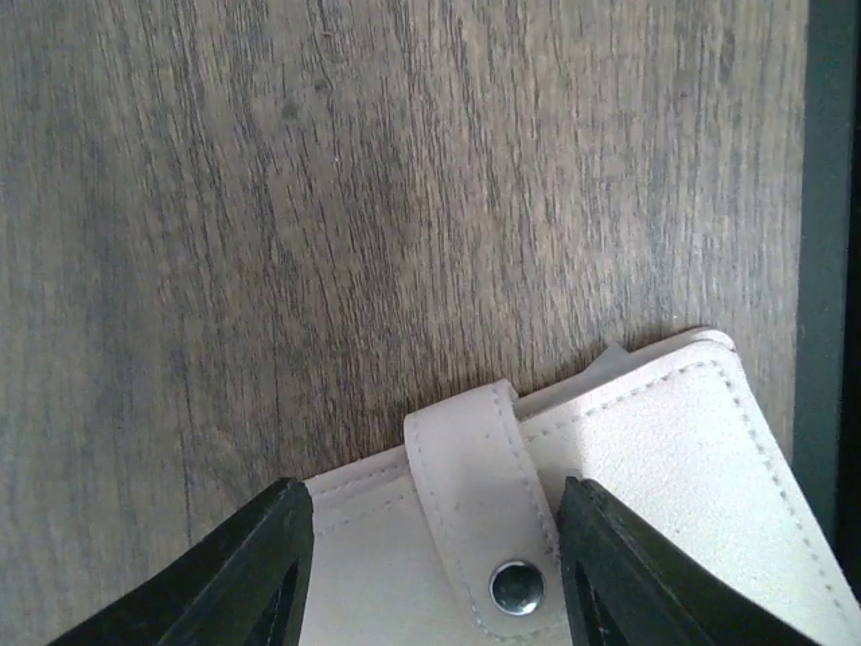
**Question:** the small metal snap, width
Use millimeters.
**Answer:** 10 millimetres

**Question:** Range to the small metal snap?
a) 183 millimetres
b) 99 millimetres
c) 54 millimetres
d) 29 millimetres
**Answer:** b

